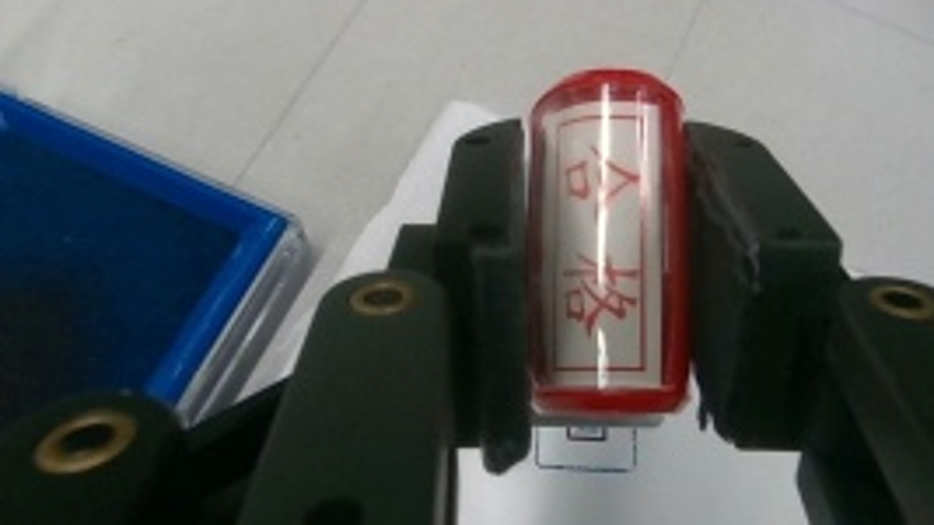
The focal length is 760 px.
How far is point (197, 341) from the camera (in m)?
0.168
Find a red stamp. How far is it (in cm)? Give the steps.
Location: (606, 260)
Opposite edges: (606, 71), (606, 421)
Size in the image = 421 - 71 = 350 px
Actual size ≈ 4.8 cm
Depth = focal length * actual size / size in the image = 760 * 4.8 / 350 = 10.4 cm
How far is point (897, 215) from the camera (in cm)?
21.2
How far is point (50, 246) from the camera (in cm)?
17.5
